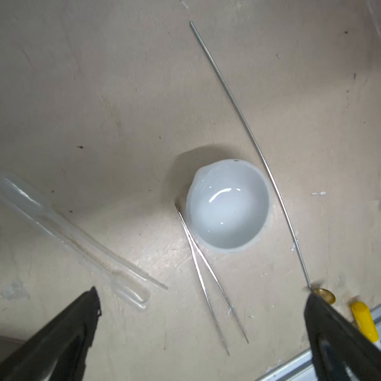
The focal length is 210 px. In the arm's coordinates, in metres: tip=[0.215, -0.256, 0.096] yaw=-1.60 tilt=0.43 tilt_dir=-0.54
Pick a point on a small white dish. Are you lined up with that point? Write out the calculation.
Small white dish: pixel (227, 205)
Spot straight below the gripper: (176, 241)
Error right in the picture ≈ 0.037 m
Error up in the picture ≈ 0.028 m
Picture right, in the arm's axes = (cos(yaw), sin(yaw)) = (cos(-1.60), sin(-1.60)) = (-0.029, -1.000)
Picture up, in the arm's axes = (-sin(yaw), cos(yaw)) = (1.000, -0.029)
Move = error right · picture right + error up · picture up = 0.037 · (-0.029, -1.000) + 0.028 · (1.000, -0.029) = (0.027, -0.038) m
Target = tip + move = (0.215, -0.256) + (0.027, -0.038) = (0.242, -0.294) m
Length of the move = √(0.027² + (-0.038)²) = 0.047 m
Lined up (within 0.02 m)? 0.047 ≥ 0.02, so no
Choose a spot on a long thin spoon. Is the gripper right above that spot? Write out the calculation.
Long thin spoon: pixel (252, 138)
Spot straight below the gripper: (176, 241)
Error right in the picture ≈ 0.062 m
Error up in the picture ≈ 0.078 m
Picture right, in the arm's axes = (cos(yaw), sin(yaw)) = (cos(-1.60), sin(-1.60)) = (-0.029, -1.000)
Picture up, in the arm's axes = (-sin(yaw), cos(yaw)) = (1.000, -0.029)
Move = error right · picture right + error up · picture up = 0.062 · (-0.029, -1.000) + 0.078 · (1.000, -0.029) = (0.076, -0.064) m
Target = tip + move = (0.215, -0.256) + (0.076, -0.064) = (0.291, -0.320) m
Length of the move = √(0.076² + (-0.064)²) = 0.099 m
Lined up (within 0.02 m)? 0.099 ≥ 0.02, so no
